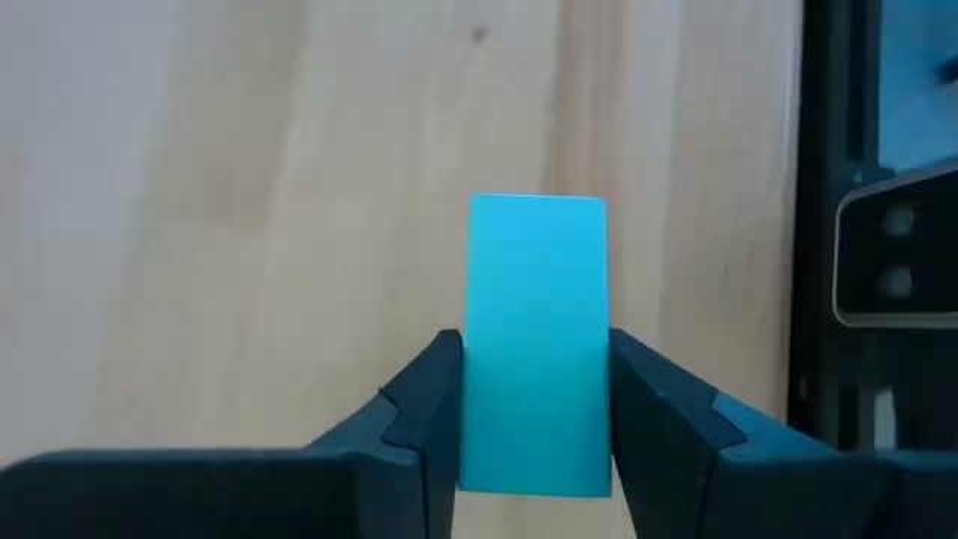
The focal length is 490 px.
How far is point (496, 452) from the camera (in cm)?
9.3
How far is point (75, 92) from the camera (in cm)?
17.2
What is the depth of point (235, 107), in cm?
17.5
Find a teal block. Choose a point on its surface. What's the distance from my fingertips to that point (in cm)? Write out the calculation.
Where the fingertips would meet: at (528, 359), depth ≈ 11.0 cm
Teal block: at (536, 268), depth ≈ 10.1 cm
Ahead = object depth − fingertip depth = 10.1 − 11.0 = -0.9 cm
Right of the fingertips ≈ 0.1 cm
Down from the fingertips ≈ -2.0 cm
Straight-line distance = √(ahead² + right² + down²) = √((-0.9)² + 0.1² + (-2.0)²) = 2.2 cm
